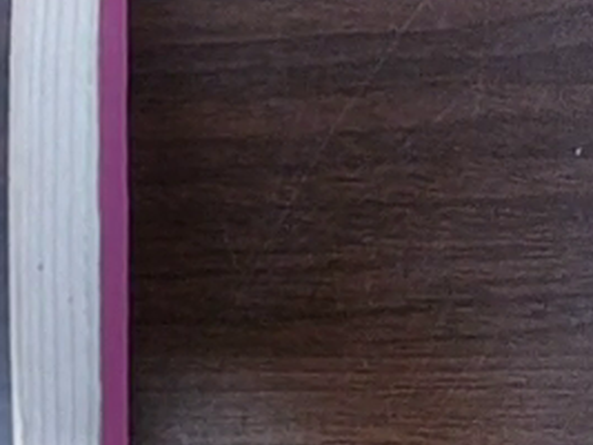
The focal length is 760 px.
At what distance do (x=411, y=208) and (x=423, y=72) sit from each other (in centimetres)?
2.4

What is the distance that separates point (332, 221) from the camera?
13.4 cm

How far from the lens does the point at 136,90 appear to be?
135mm

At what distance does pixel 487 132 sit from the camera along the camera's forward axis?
134mm

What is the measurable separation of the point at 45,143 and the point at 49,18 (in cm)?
2.4

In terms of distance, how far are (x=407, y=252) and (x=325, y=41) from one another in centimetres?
4.0

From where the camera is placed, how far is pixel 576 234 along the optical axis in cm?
13.4

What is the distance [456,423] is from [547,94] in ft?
0.203

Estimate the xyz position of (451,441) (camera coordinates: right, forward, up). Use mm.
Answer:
(30, 133, -39)

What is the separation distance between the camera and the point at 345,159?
134mm

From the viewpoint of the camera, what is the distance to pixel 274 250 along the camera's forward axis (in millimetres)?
134

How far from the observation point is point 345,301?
0.440 feet

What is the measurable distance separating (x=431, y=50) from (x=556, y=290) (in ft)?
0.159

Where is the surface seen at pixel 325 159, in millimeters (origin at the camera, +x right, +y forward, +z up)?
(5, 134, 11)

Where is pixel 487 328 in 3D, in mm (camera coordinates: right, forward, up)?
(35, 134, -18)

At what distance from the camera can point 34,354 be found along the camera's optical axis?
0.134 m

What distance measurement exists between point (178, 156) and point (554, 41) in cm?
7.3

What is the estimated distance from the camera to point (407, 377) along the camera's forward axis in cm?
13.4
